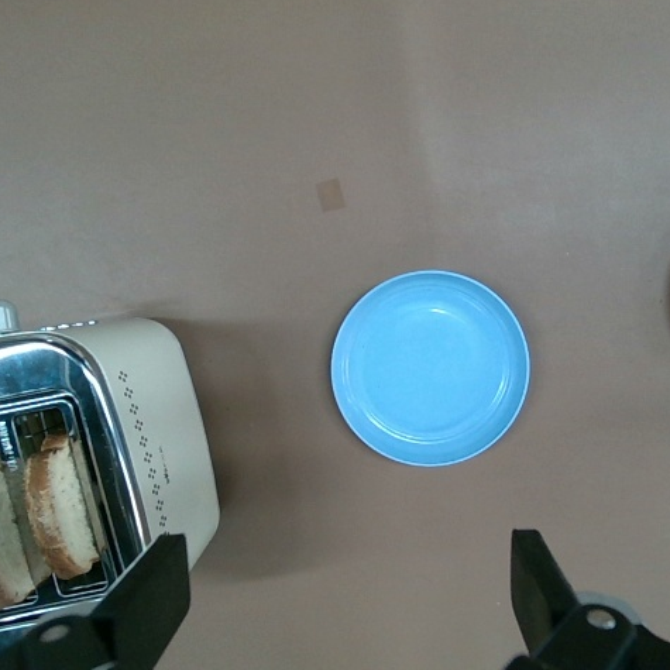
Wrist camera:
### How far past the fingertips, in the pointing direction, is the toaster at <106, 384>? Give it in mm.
233

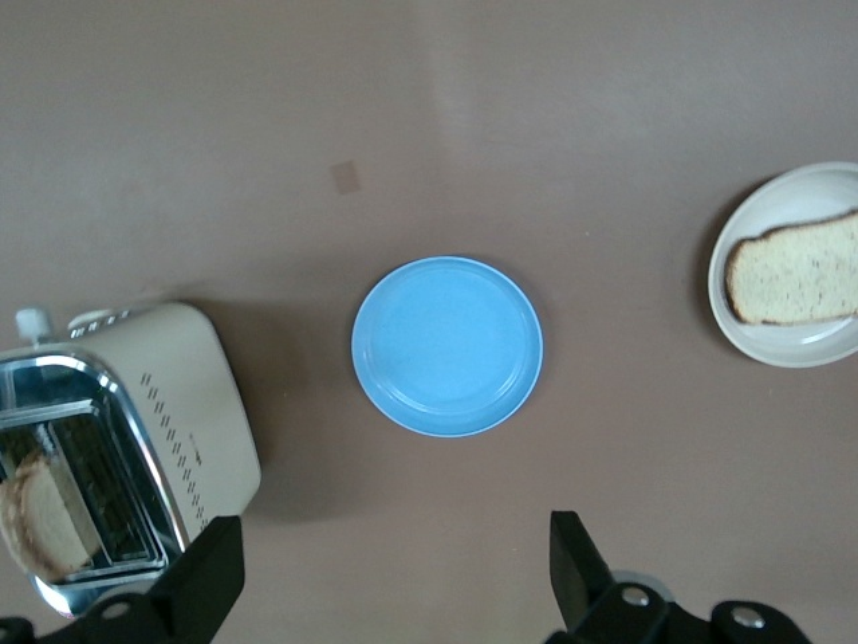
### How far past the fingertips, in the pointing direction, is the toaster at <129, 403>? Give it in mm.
245

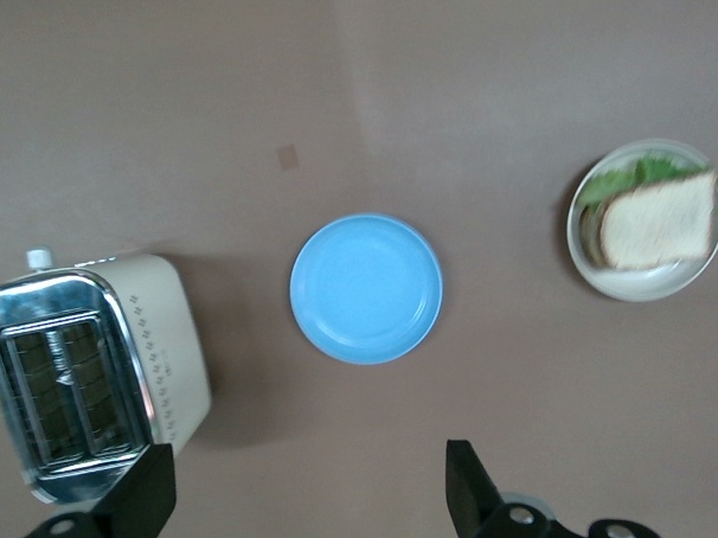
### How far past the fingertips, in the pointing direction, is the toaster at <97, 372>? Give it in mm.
314

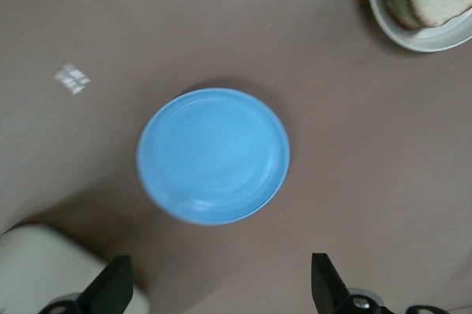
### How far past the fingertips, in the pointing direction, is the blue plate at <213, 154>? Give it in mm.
257

